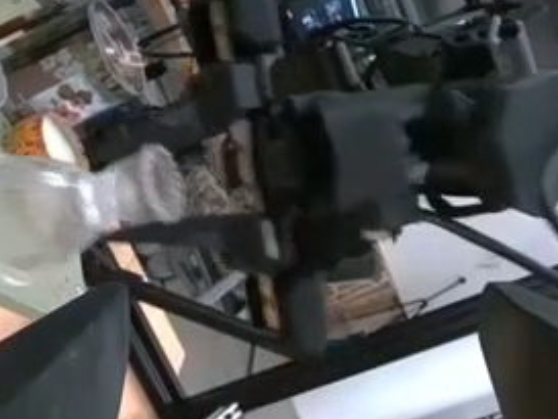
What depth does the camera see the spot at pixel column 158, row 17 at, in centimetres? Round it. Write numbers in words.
two hundred two centimetres

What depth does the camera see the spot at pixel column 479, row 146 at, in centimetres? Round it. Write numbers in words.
thirty centimetres

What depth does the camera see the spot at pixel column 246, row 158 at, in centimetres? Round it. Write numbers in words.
thirty-three centimetres

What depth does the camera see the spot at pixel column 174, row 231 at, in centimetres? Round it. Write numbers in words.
thirty-two centimetres

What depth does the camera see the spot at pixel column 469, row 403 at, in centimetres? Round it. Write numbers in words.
four hundred twenty centimetres

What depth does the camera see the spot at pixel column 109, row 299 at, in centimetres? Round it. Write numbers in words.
ten centimetres

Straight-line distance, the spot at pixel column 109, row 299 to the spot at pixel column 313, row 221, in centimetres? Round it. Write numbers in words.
twenty-three centimetres

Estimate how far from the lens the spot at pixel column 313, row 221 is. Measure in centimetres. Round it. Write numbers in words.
thirty-three centimetres

